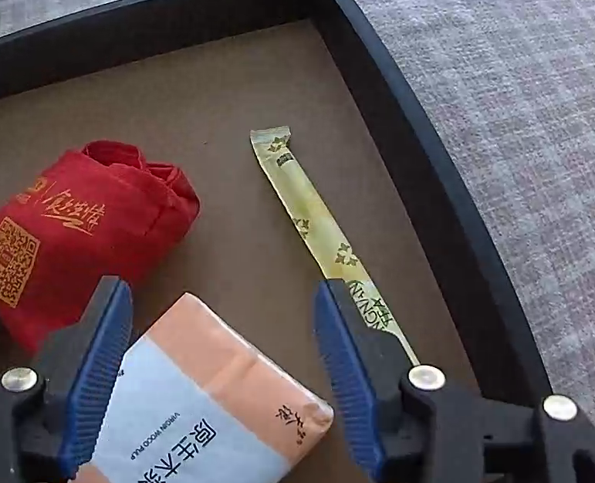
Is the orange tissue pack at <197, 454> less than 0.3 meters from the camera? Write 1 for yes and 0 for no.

1

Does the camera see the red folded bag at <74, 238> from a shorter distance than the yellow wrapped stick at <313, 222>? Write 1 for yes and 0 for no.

1

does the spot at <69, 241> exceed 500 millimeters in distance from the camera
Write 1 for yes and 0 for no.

0

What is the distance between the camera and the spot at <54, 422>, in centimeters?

That's 6.9 centimeters.

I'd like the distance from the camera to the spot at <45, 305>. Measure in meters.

It's roughly 0.201 meters from the lens.

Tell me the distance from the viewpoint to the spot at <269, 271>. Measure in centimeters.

Its depth is about 25.4 centimeters.

